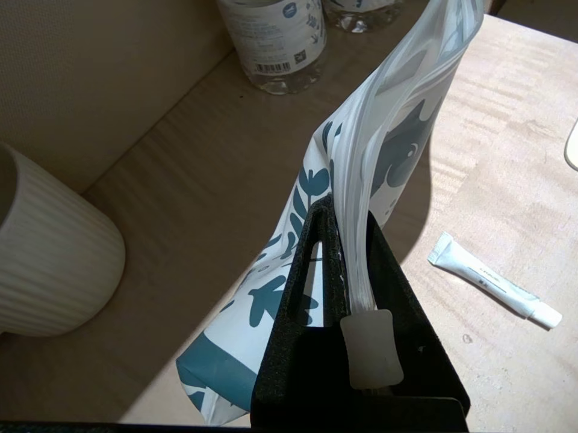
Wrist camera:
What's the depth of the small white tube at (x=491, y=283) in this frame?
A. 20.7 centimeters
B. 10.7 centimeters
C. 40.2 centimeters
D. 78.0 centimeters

A

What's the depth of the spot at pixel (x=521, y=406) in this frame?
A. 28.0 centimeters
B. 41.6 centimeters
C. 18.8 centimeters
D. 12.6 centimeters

C

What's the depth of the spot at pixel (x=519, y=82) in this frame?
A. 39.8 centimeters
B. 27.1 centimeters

B

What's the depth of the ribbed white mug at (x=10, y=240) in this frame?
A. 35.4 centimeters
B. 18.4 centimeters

B

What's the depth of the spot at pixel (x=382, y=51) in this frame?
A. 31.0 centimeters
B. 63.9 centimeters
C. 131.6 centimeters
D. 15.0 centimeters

A

